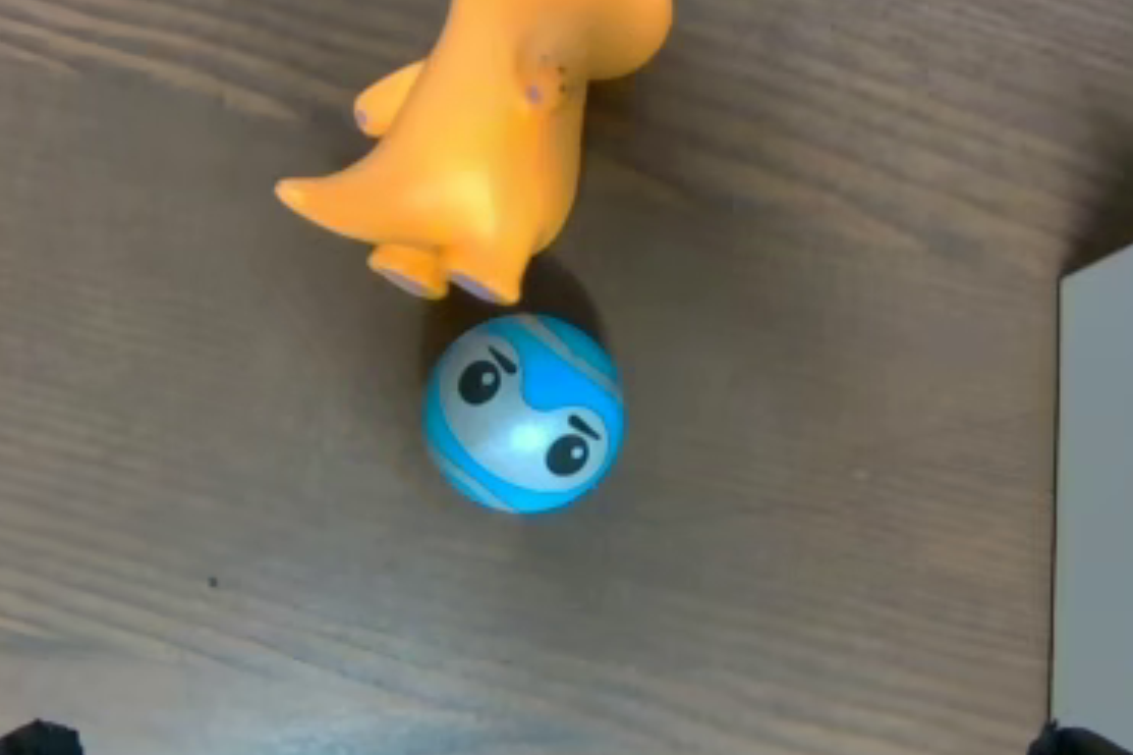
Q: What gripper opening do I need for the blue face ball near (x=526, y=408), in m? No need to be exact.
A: 0.05m.
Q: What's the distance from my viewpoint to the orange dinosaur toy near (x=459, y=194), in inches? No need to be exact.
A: 11in.
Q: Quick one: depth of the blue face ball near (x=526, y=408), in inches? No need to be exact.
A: 10in.
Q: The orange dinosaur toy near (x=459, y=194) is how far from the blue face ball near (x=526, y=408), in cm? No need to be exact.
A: 6cm.
